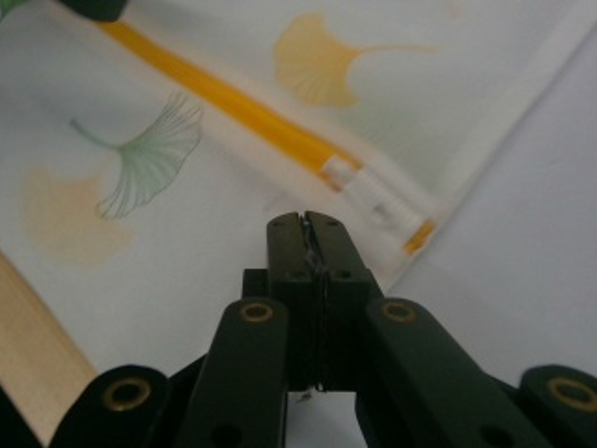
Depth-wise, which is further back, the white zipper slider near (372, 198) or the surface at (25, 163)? surface at (25, 163)
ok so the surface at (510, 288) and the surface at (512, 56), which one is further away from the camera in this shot surface at (512, 56)
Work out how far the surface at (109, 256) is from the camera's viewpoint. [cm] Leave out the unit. 13.5
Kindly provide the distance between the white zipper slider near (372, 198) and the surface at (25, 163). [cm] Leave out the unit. 13.3
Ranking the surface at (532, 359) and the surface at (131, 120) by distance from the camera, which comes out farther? surface at (131, 120)
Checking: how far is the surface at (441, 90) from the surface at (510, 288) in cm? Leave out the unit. 7.4
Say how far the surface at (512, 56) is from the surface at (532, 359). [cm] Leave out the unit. 10.8
